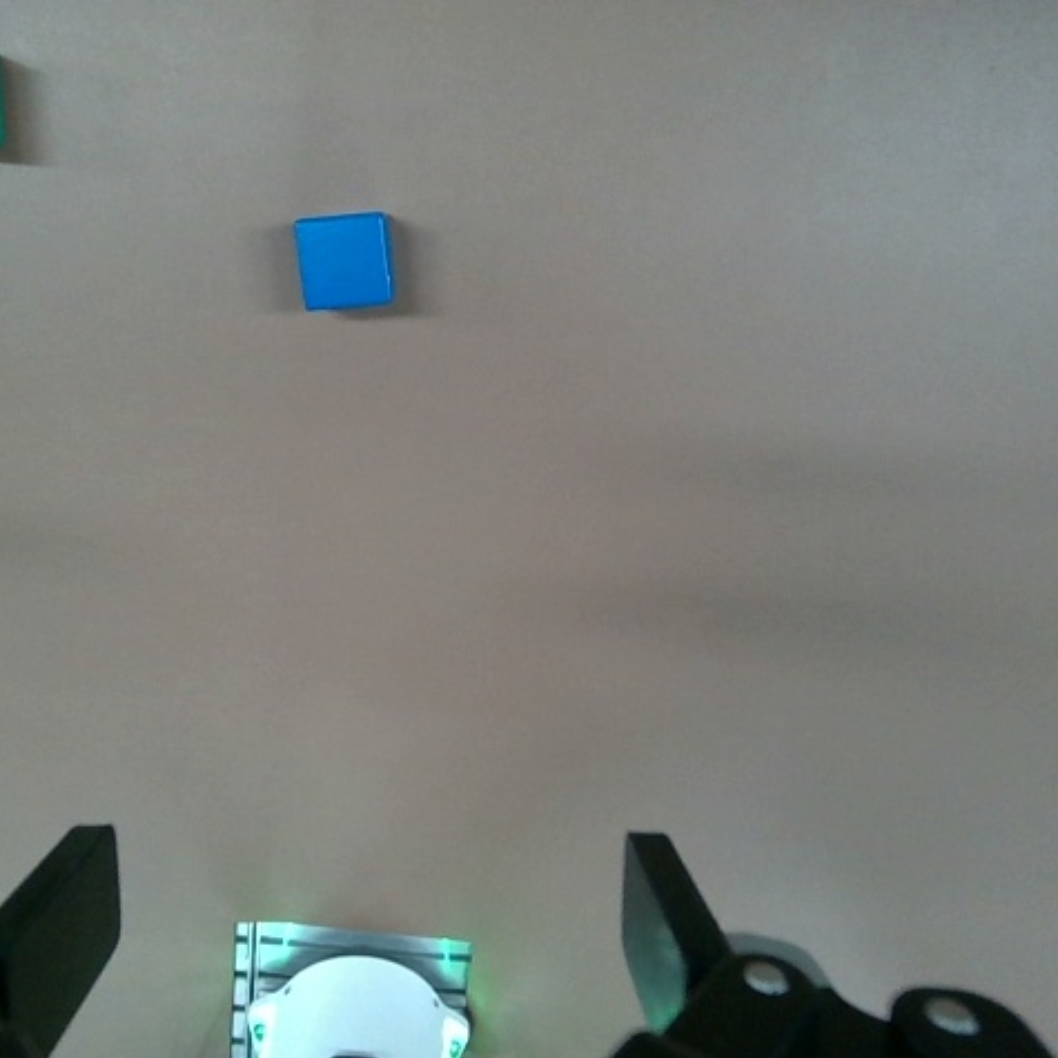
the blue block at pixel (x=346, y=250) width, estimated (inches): 2.1
